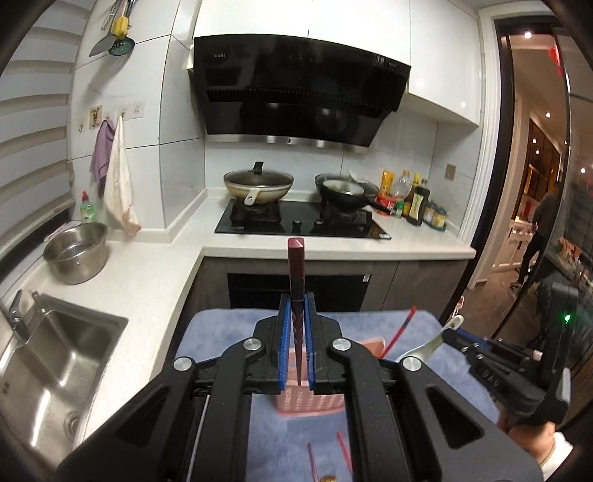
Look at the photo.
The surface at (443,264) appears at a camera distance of 97.0 centimetres.
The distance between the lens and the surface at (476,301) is 182.3 centimetres.
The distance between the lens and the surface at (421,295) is 104.9 centimetres.
